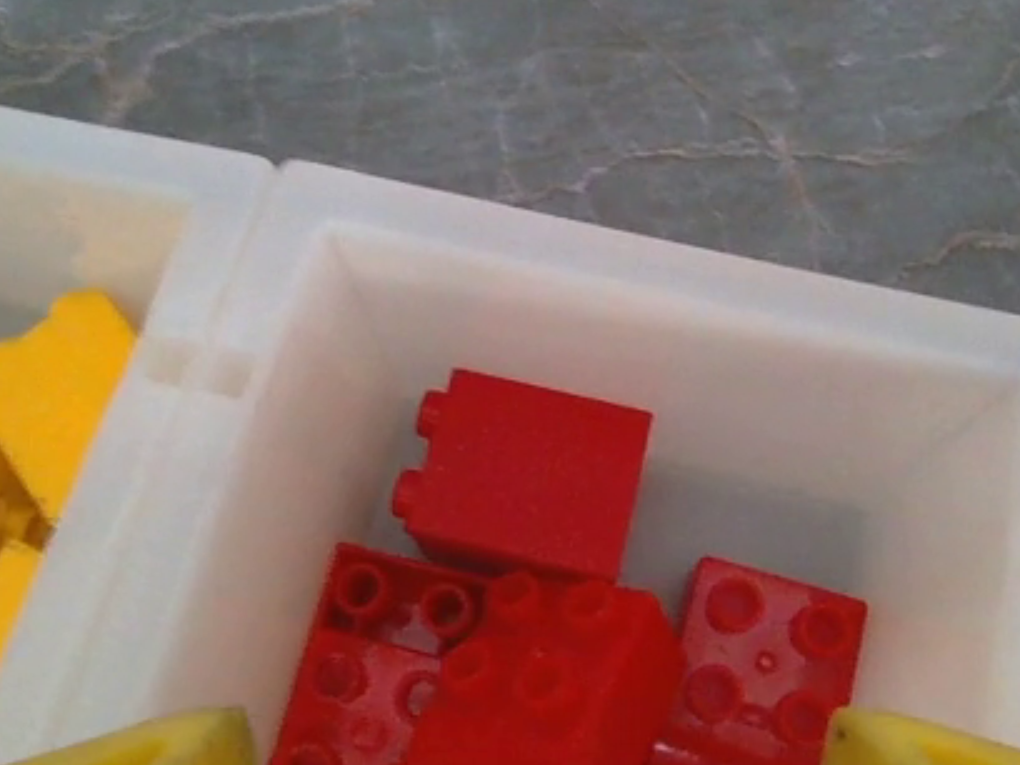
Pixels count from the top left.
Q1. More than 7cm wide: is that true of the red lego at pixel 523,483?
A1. no

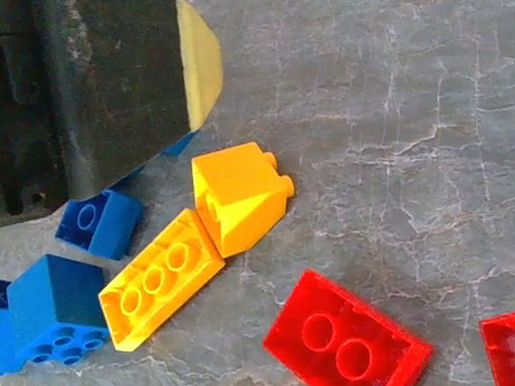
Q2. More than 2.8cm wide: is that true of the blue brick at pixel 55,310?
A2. yes

